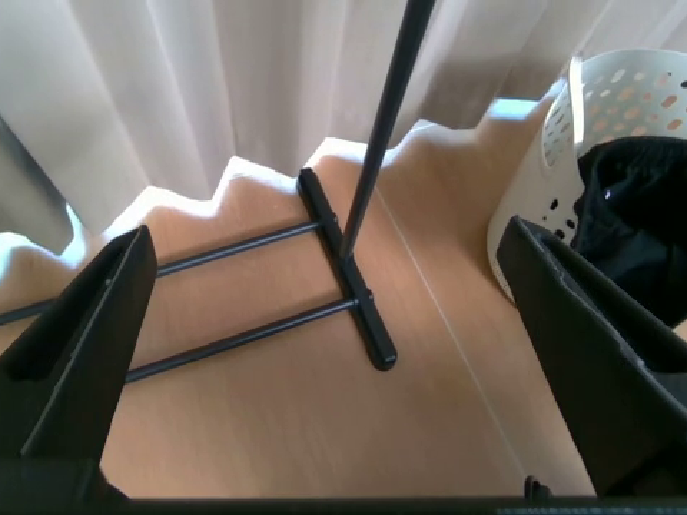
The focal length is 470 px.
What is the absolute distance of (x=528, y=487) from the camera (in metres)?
0.721

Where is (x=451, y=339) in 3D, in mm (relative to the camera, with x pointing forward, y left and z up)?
(815, -179, -138)

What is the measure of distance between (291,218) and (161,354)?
33.8 centimetres

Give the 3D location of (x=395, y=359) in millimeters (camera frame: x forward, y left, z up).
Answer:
(771, -81, -165)

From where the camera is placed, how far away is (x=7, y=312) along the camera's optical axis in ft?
2.345

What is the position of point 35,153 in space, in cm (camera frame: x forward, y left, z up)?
(56.0, 39.5, 13.3)

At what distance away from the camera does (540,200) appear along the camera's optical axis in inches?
26.84

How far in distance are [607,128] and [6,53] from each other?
0.881m

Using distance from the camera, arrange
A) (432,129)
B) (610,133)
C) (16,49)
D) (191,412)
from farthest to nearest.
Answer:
(432,129) → (610,133) → (191,412) → (16,49)

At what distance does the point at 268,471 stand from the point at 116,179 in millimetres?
515

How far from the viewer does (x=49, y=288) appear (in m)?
0.759

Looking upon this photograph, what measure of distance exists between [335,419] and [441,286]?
0.992 feet

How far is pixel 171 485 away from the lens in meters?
0.650

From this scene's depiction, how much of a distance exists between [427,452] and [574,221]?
0.395 m

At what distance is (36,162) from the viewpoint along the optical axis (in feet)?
1.866

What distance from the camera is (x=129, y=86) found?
592mm

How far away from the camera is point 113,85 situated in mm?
595

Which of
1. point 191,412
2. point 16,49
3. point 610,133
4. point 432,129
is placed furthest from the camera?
point 432,129

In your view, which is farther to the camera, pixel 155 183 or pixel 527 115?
pixel 527 115

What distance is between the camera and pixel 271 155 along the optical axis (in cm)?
85.6

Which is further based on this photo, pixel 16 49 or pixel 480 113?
pixel 480 113

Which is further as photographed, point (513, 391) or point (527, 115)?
point (527, 115)

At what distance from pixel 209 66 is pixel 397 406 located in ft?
1.915
